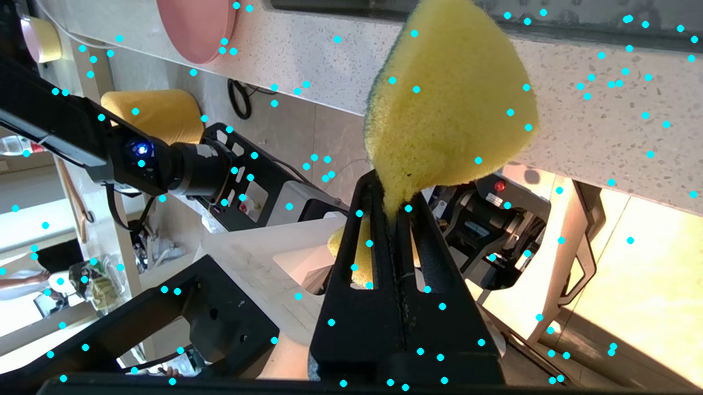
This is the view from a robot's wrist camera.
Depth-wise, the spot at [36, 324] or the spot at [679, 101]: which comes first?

Closer: the spot at [679, 101]

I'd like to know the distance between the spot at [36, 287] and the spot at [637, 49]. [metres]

It's about 4.39m.

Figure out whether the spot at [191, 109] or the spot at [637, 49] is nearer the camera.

The spot at [637, 49] is nearer the lens.

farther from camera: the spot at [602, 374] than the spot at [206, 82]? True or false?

False.

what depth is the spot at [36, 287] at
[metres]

Maybe 3.21m.

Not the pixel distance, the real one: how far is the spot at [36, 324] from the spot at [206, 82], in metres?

~2.73m

